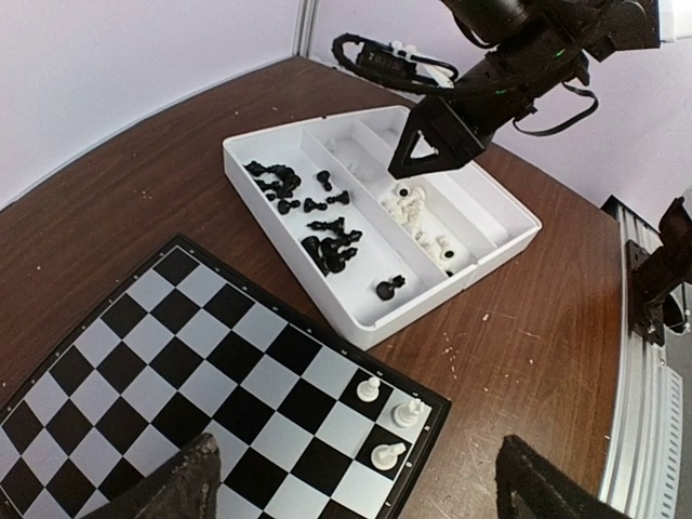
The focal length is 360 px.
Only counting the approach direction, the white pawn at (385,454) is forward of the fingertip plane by 85 millimeters.
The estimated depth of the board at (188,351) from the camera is 246 millimeters.
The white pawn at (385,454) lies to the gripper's right.
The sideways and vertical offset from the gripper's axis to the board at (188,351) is 126 millimeters left and 70 millimeters down.
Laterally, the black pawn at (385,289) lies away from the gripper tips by 23 millimeters right.
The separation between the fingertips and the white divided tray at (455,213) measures 337 millimeters.
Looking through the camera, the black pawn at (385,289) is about 318 millimeters away.
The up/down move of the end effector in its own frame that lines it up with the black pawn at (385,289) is 60 millimeters down.
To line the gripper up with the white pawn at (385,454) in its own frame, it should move 18 millimeters right and 113 millimeters down.
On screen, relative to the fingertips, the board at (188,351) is higher.
